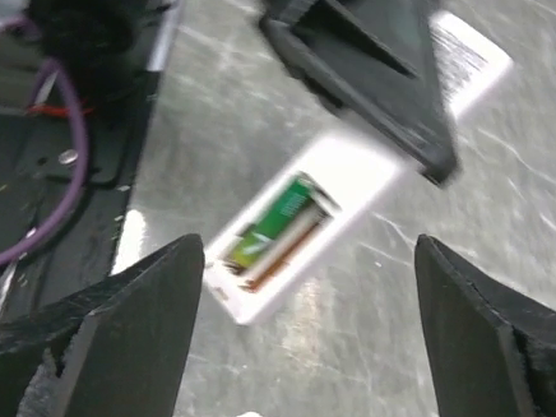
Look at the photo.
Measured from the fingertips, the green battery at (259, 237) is 5.5 cm away.
